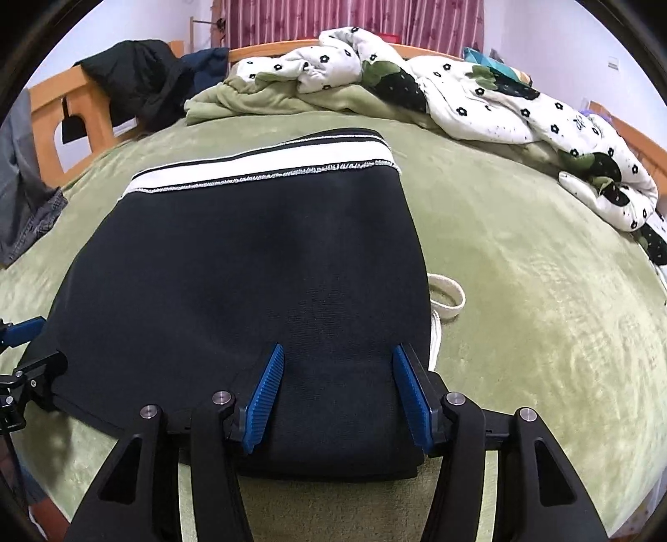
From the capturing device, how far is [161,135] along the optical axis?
561mm

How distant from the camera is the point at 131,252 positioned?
15.5 centimetres

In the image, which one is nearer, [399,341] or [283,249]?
[399,341]

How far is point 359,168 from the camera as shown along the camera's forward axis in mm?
172

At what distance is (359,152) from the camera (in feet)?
0.588

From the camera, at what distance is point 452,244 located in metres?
0.221

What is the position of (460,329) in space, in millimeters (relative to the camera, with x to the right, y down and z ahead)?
(83, 31, 160)

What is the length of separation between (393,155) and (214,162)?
0.877ft

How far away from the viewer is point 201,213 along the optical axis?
0.175 metres

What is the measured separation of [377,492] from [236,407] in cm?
8.4

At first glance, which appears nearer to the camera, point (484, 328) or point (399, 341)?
point (399, 341)

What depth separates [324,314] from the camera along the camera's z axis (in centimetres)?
12.6

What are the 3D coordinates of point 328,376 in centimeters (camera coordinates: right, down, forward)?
(-0.4, 4.1, 10.9)

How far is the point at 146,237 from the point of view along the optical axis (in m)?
0.164

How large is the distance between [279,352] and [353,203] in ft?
0.328

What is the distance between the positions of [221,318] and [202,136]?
56.3 cm

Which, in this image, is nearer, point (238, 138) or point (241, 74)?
point (238, 138)

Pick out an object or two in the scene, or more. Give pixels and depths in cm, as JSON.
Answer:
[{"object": "green bed", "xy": [542, 334], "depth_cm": 15.5}]
